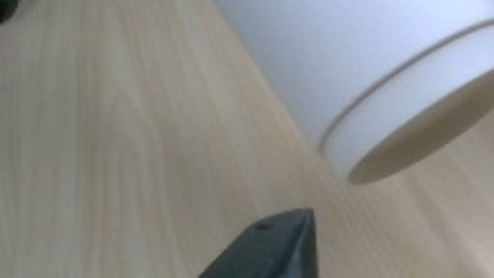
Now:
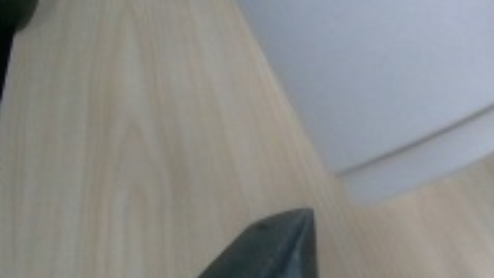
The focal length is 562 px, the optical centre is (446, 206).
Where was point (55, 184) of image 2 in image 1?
[51, 149]
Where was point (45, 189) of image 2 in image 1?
[42, 154]
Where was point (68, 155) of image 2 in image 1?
[62, 124]
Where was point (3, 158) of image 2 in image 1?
[0, 132]
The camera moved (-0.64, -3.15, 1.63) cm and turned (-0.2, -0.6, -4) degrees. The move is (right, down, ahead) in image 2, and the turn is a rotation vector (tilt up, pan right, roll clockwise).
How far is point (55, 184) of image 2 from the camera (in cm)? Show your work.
Same point in image 1: (51, 149)
Lens distortion: small
Without the rotation = (51, 149) rotated by (0.2, 0.6, 4) degrees = (65, 120)
Parallax in y = 120 - 184 = -64 px
Pixels from centre = 120 - 206 = -86 px
Depth = (focal length * move down - pixels from centre * move ahead) / parallax = (562 * (-3.15) - (-86) * 1.63) / (-64) = (-1770.3 - (-140.18)) / (-64) = -1630.12 / (-64) = 25.5 cm
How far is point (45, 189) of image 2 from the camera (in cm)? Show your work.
Same point in image 1: (42, 154)
Lens distortion: too large to triangulate
Depth ≈ 25.3 cm
